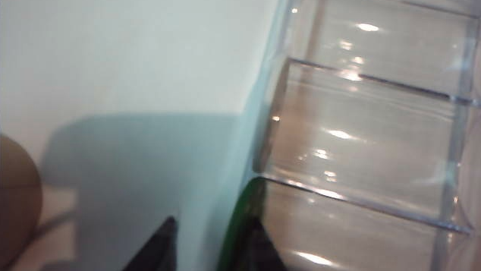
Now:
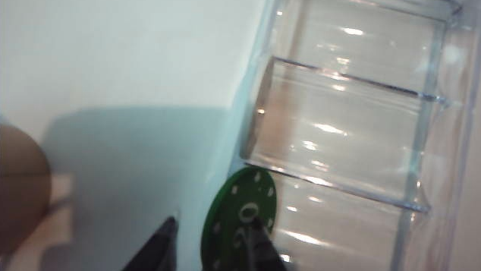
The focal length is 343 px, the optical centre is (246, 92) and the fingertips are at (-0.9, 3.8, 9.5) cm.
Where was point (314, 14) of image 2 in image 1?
[332, 11]
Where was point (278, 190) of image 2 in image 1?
[294, 207]
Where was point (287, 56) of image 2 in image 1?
[303, 58]
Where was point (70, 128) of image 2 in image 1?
[69, 139]
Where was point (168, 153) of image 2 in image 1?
[174, 164]
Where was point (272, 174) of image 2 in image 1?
[288, 188]
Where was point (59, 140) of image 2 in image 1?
[56, 151]
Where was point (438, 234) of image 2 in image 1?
[479, 257]
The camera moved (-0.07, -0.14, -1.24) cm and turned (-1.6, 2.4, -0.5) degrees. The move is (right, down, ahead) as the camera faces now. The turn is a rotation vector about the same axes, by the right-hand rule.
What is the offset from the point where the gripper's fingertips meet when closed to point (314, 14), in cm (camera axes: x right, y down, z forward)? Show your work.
In image 1: (332, 11)
Lens distortion: small, but the point shifts too little to triangulate reliably
Estimated depth ≈ 15.0 cm
Right of the camera = (x - centre x) × depth / focal length = (314 - 246) × 15.0 / 343 = 3.0 cm
Down from the camera = (y - centre y) × depth / focal length = (14 - 92) × 15.0 / 343 = -3.4 cm
From the fingertips = (right, down, depth) - fingertips = (3.0, -3.4, 15.0) - (-0.9, 3.8, 9.5) = (3.9, -7.2, 5.5) cm
If I closed now, would that point be between the fingertips? no
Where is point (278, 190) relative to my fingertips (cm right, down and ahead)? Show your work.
In image 1: (294, 207)
Lens distortion: small
Without the rotation = (294, 207) rotated by (1.6, -2.4, 0.5) degrees = (278, 196)
Disparity in y = 196 - 190 = 6 px, too small to triangulate
Estimated depth ≈ 13.8 cm
Right of the camera = (x - centre x) × depth / focal length = (278 - 246) × 13.8 / 343 = 1.3 cm
Down from the camera = (y - centre y) × depth / focal length = (190 - 92) × 13.8 / 343 = 3.9 cm
From the fingertips = (right, down, depth) - fingertips = (1.3, 3.9, 13.8) - (-0.9, 3.8, 9.5) = (2.2, 0.1, 4.3) cm
If I closed now, would that point be between the fingertips? no
